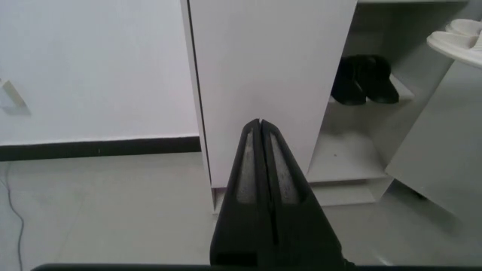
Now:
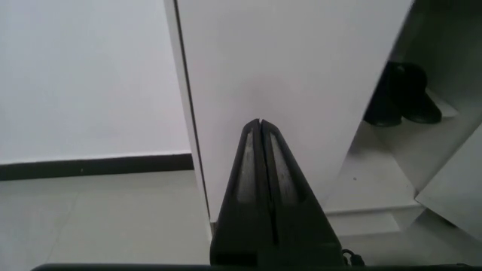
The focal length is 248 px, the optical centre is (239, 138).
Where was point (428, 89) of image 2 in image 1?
[391, 76]
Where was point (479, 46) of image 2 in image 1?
[425, 41]
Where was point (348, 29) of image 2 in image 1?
[311, 27]
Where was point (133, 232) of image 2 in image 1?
[148, 200]
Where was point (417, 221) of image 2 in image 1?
[388, 192]
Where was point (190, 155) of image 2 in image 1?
[195, 137]
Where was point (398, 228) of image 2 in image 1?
[373, 199]
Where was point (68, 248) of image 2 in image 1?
[93, 213]
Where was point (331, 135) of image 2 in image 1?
[307, 108]
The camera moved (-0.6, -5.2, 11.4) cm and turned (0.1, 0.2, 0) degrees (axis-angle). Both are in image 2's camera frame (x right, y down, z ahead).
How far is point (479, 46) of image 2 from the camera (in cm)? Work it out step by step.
Same point in image 1: (425, 41)
Lens distortion: small
Without the rotation = (425, 41) rotated by (-0.1, -0.2, 0) degrees = (424, 42)
Parallax in x = 424 - 479 = -55 px
Pixels from centre = 424 - 239 = 185 px
Depth = (focal length × move right - pixels from centre × move ahead) / parallax = (248 × (-0.6) - 185 × 11.4) / (-55) = (-148.8 - 2109) / (-55) = -2257.8 / (-55) = 41.1 cm
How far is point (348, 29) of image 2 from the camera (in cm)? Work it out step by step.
Same point in image 1: (311, 27)
Lens distortion: small
Without the rotation = (311, 27) rotated by (-0.1, -0.2, 0) degrees = (310, 28)
Parallax in x = 310 - 348 = -38 px
Pixels from centre = 310 - 239 = 71 px
Depth = (focal length × move right - pixels from centre × move ahead) / parallax = (248 × (-0.6) - 71 × 11.4) / (-38) = (-148.8 - 809.4) / (-38) = -958.2 / (-38) = 25.2 cm
